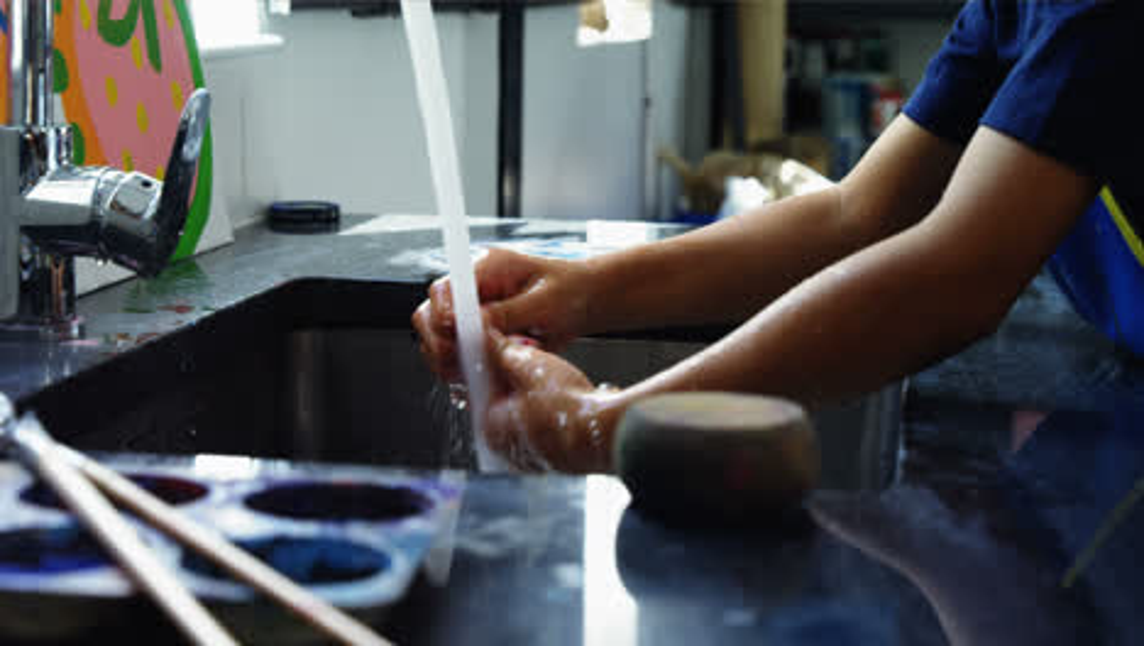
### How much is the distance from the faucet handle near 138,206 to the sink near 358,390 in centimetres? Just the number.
29.5

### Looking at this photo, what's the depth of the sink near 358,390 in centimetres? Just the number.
129.3

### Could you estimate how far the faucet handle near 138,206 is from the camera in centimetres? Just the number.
102.8

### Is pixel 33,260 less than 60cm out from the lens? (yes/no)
no

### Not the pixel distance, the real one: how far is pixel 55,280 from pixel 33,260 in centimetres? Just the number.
1.5

